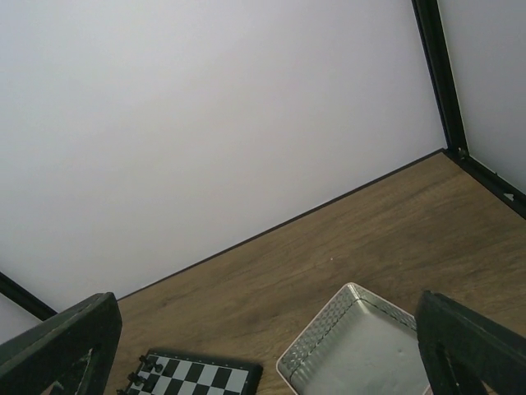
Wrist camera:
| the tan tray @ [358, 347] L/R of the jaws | right |
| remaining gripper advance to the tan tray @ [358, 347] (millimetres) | 256 |
